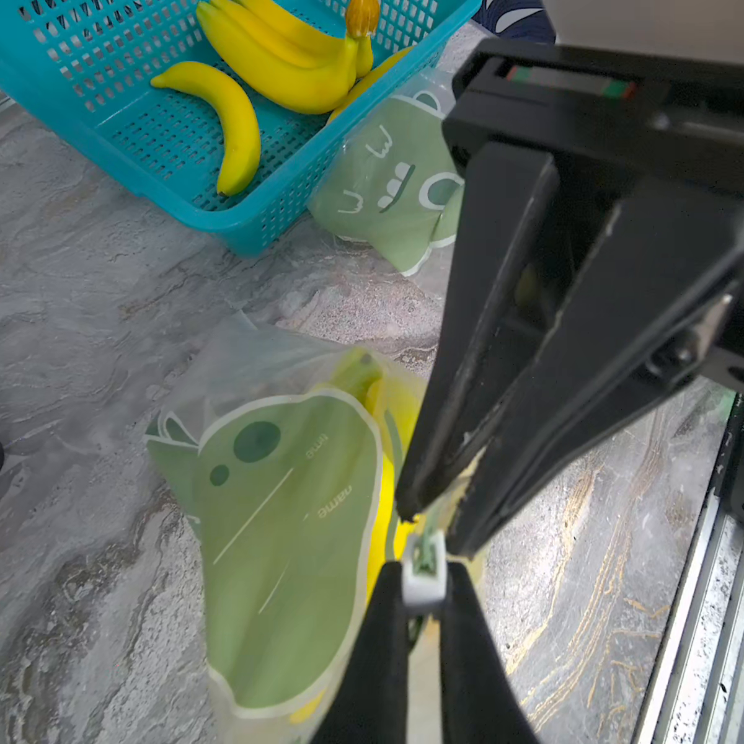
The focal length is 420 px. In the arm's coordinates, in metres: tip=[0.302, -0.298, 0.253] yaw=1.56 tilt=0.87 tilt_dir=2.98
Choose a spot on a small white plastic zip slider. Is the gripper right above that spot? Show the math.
Small white plastic zip slider: pixel (425, 572)
Going straight down, the gripper lands at: (428, 587)
Offset right in the image ≈ -0.003 m
Offset up in the image ≈ 0.004 m
Image right, in the arm's axes = (cos(yaw), sin(yaw)) = (cos(1.56), sin(1.56)) = (0.011, 1.000)
Image up, in the arm's axes = (-sin(yaw), cos(yaw)) = (-1.000, 0.011)
Move = offset right × image right + offset up × image up = -0.003 × (0.011, 1.000) + 0.004 × (-1.000, 0.011) = (-0.004, -0.003) m
Goal = tip + move = (0.302, -0.298) + (-0.004, -0.003) = (0.298, -0.301) m
Length of the move = √((-0.004)² + (-0.003)²) = 0.005 m
Lined up (within 0.02 m)? 0.005 < 0.02, so yes
